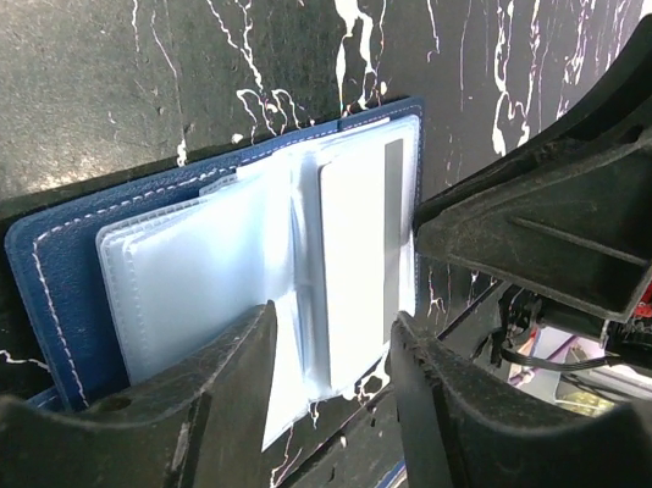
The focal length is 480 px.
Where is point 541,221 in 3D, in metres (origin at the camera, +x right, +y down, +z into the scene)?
(0.078, -0.008, 0.170)

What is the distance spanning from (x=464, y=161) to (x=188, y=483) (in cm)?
22.1

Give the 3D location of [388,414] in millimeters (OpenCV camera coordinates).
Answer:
(34, 93, 258)

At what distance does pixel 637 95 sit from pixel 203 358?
17.7 cm

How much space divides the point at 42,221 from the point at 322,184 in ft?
0.253

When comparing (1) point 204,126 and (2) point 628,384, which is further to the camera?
(2) point 628,384

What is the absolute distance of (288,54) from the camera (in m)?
0.140

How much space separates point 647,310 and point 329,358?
117 mm

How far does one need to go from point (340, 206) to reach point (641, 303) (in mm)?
115

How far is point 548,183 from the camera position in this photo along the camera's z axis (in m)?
0.162

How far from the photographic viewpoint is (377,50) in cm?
17.2

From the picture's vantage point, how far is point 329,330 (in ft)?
0.548

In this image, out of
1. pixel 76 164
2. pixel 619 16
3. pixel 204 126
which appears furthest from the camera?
pixel 619 16

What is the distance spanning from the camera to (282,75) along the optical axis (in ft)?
0.459

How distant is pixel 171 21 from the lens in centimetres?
11.0

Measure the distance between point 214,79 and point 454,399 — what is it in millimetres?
95

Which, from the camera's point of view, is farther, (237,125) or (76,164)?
(237,125)

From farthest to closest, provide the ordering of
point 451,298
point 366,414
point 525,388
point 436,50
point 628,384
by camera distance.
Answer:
1. point 628,384
2. point 525,388
3. point 451,298
4. point 366,414
5. point 436,50

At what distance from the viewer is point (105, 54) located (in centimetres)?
10.1

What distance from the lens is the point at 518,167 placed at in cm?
18.7

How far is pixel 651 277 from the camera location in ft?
0.513

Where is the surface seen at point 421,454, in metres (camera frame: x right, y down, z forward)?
(0.019, 0.042, 0.094)

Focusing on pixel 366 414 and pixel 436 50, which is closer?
pixel 436 50
